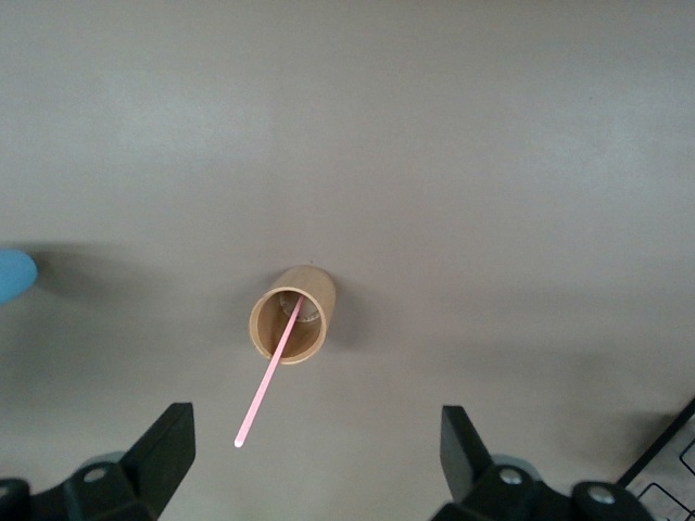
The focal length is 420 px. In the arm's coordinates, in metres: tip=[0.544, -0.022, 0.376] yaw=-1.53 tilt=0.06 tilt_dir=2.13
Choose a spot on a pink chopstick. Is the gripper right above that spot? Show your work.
Pink chopstick: pixel (247, 423)
Where the gripper would land: (355, 265)
Gap right in the picture ≈ -0.091 m
Gap up in the picture ≈ -0.111 m
Picture right, in the arm's axes = (cos(yaw), sin(yaw)) = (cos(-1.53), sin(-1.53)) = (0.041, -0.999)
Picture up, in the arm's axes = (-sin(yaw), cos(yaw)) = (0.999, 0.041)
Move = gap right × picture right + gap up × picture up = -0.091 × (0.041, -0.999) + (-0.111) × (0.999, 0.041) = (-0.115, 0.086) m
Goal = tip + move = (0.544, -0.022) + (-0.115, 0.086) = (0.429, 0.064) m
Length of the move = √((-0.115)² + 0.086²) = 0.144 m
Lined up (within 0.02 m)? 0.144 ≥ 0.02, so no
